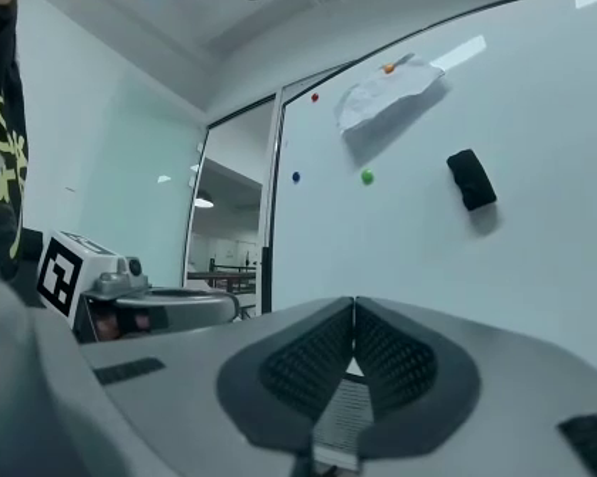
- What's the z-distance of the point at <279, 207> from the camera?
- 70.9 cm
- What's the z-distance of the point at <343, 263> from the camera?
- 51.4 cm
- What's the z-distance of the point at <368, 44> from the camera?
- 102.6 cm
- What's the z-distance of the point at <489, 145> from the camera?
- 27.9 cm
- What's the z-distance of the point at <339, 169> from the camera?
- 54.9 cm
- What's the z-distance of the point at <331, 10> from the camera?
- 129.5 cm
